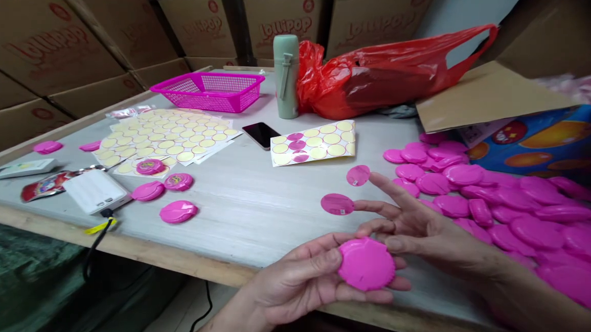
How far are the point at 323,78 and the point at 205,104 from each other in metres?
0.412

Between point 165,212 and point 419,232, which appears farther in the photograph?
point 165,212

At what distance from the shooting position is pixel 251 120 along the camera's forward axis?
1.770 feet

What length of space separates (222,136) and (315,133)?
10.32 inches

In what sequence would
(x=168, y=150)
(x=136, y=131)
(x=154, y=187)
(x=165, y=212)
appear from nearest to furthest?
(x=165, y=212) < (x=154, y=187) < (x=168, y=150) < (x=136, y=131)

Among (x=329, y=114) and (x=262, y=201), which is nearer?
(x=262, y=201)

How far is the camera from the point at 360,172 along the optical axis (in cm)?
21.7

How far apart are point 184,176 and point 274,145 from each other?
22.6 centimetres

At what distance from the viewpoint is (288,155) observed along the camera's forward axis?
387mm

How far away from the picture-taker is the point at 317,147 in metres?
0.384

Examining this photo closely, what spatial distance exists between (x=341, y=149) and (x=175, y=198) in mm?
384

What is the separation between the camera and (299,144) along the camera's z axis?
1.319 feet

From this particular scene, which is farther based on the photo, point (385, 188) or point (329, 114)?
point (329, 114)

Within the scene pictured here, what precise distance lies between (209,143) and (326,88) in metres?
0.376

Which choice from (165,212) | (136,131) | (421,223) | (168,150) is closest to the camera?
(421,223)

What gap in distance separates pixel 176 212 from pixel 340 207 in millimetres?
284

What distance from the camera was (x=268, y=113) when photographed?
589 mm

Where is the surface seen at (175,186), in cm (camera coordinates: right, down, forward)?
(-24.9, 5.5, 31.9)

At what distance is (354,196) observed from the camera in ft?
1.037

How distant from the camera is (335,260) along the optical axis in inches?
5.64

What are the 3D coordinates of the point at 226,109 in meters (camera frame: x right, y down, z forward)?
(-0.243, -0.263, 0.568)

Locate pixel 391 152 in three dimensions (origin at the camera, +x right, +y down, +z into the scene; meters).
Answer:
(0.228, -0.043, 0.393)

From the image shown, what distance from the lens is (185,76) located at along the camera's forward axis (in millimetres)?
652
